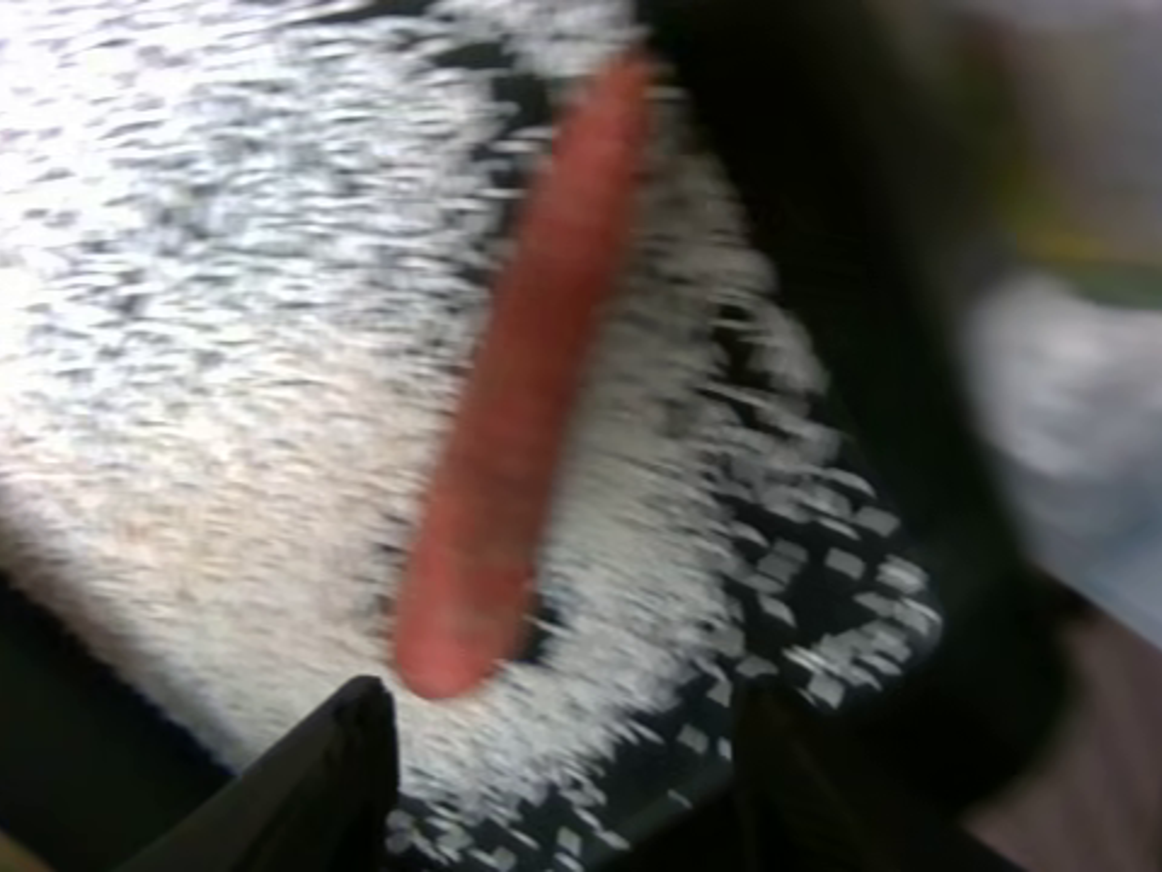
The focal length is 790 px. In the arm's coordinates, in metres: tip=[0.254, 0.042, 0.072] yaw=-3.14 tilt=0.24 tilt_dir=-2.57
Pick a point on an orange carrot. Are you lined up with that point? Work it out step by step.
Orange carrot: at (468, 584)
Going straight down, the gripper lands at: (492, 523)
Error right in the image: about -0.005 m
Error up in the image: about -0.012 m
Image right, in the arm's axes = (cos(yaw), sin(yaw)) = (cos(-3.14), sin(-3.14)) = (-1.000, -0.002)
Image up, in the arm's axes = (-sin(yaw), cos(yaw)) = (0.002, -1.000)
Move = error right * image right + error up * image up = -0.005 * (-1.000, -0.002) + (-0.012) * (0.002, -1.000) = (0.005, 0.012) m
Goal = tip + move = (0.254, 0.042) + (0.005, 0.012) = (0.259, 0.054) m
Distance to move = sqrt(0.005^2 + 0.012^2) = 0.013 m
Lined up (within 0.02 m)? 0.013 < 0.02, so yes
